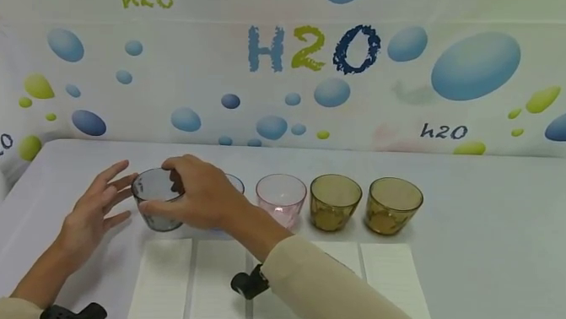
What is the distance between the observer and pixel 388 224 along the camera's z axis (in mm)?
603

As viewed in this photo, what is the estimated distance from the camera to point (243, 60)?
2.119ft

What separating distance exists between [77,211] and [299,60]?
0.414m

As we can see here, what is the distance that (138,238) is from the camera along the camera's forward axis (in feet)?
1.886

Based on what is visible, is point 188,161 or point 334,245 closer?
point 188,161

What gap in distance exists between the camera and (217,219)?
45.6cm

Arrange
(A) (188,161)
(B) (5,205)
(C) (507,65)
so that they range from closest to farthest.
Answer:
(A) (188,161) < (B) (5,205) < (C) (507,65)

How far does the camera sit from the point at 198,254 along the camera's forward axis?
56.2cm

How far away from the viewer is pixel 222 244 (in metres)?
0.580

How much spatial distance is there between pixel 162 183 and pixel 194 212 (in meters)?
0.114

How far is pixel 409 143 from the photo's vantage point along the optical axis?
0.790 metres

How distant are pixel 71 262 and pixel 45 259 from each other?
2.8 centimetres

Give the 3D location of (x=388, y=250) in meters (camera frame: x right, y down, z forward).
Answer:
(0.151, 0.147, 0.600)

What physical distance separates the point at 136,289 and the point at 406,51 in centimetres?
55.2

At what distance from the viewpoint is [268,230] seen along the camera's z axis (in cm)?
46.0

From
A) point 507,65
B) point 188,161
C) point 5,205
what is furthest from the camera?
point 507,65

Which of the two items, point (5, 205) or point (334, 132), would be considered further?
point (334, 132)

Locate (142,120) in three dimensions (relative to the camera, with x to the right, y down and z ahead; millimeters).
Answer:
(-260, -80, 730)

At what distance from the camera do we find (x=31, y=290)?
0.414 meters

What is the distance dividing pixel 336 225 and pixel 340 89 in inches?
9.97

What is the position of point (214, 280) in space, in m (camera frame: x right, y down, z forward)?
(-0.091, 0.180, 0.526)

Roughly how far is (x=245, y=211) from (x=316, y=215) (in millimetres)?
173

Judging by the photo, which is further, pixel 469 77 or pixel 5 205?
pixel 469 77
